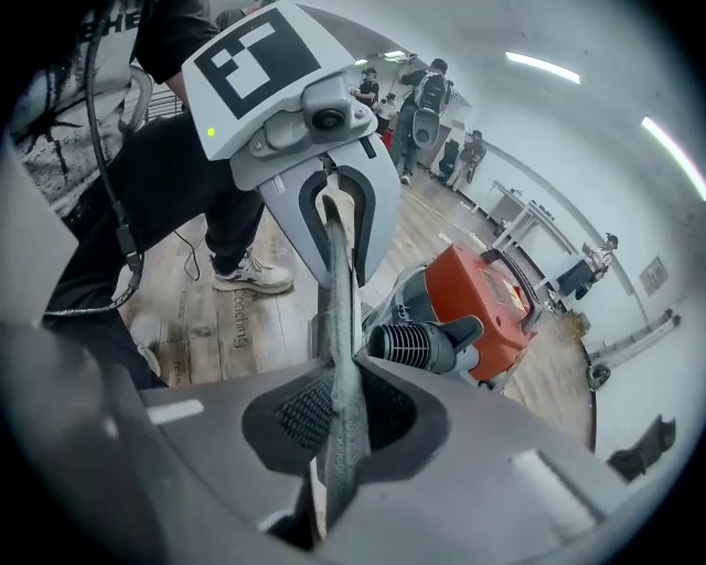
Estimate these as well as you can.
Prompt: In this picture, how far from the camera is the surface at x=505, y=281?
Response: 25.5 cm

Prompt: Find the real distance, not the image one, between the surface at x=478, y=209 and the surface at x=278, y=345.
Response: 485.6 cm

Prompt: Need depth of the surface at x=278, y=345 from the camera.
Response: 45.5 cm

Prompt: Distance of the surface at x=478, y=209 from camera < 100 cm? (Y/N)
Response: N

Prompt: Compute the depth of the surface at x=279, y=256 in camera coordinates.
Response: 65.9 cm

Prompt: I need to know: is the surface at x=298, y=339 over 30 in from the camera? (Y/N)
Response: N

